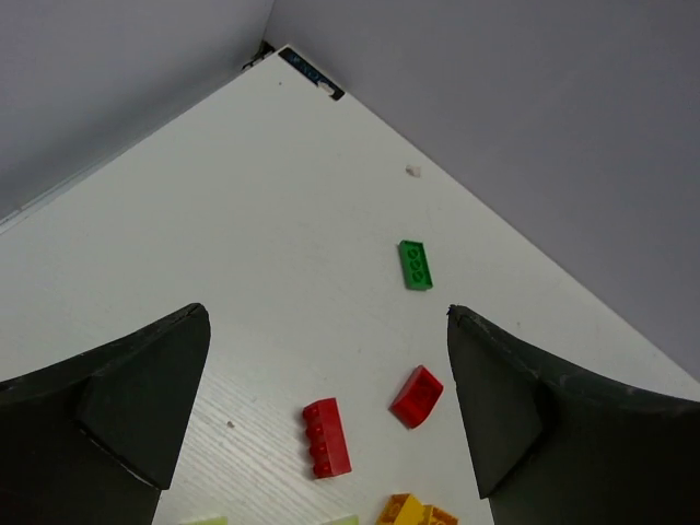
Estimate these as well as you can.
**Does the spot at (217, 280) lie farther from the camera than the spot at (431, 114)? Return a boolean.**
false

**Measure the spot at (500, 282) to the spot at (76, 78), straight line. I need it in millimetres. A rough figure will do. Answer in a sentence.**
distance from the spot at (500, 282) to the spot at (76, 78) is roughly 555 mm

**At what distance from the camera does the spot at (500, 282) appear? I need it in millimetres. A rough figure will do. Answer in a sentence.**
The spot at (500, 282) is at a depth of 616 mm.

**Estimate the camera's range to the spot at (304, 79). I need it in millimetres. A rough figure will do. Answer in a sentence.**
The spot at (304, 79) sits 631 mm from the camera.

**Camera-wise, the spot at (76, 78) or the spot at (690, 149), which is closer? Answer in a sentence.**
Of the two, the spot at (76, 78) and the spot at (690, 149), the one nearest the camera is the spot at (76, 78).

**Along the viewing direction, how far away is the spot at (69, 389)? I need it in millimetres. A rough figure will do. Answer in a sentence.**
The photo places the spot at (69, 389) at a depth of 75 mm.

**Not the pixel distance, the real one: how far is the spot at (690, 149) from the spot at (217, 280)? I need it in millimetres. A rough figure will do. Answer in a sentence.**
From the spot at (690, 149) to the spot at (217, 280) it is 570 mm.

